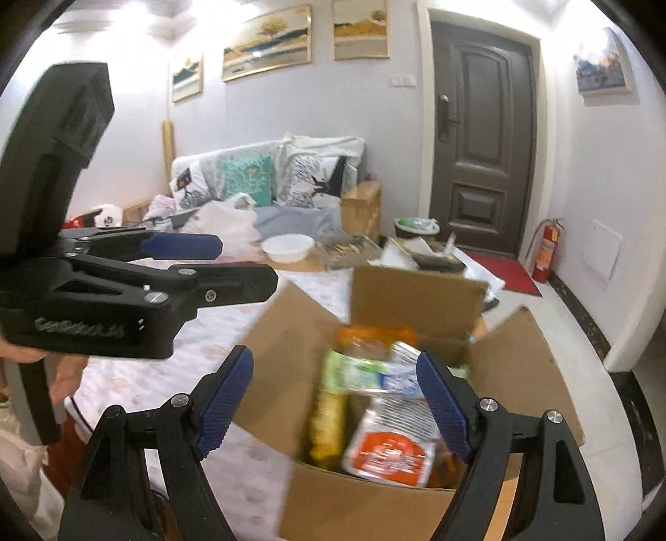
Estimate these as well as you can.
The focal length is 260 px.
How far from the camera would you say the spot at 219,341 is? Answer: 40.6 cm
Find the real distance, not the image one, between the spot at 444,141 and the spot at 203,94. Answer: 211.5 cm
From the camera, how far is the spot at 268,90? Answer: 153.2 cm
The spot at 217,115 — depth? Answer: 170.6 cm
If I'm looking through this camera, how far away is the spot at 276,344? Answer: 20.0 cm
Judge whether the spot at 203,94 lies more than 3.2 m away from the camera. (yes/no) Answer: no
